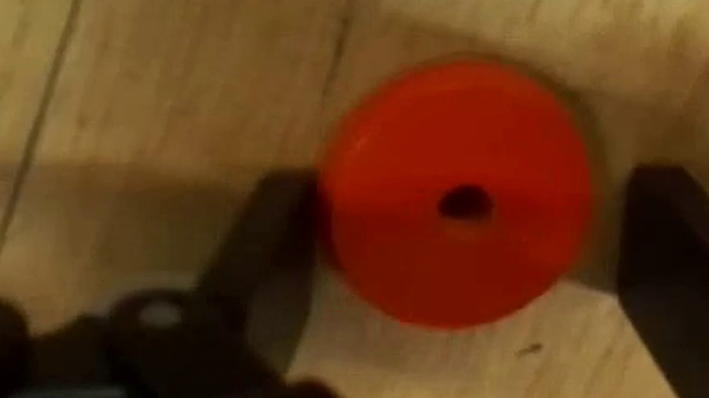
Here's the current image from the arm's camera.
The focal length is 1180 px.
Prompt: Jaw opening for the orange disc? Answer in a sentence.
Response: It's about 3.6 cm across.

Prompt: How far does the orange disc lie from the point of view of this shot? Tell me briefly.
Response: Maybe 15.5 cm.

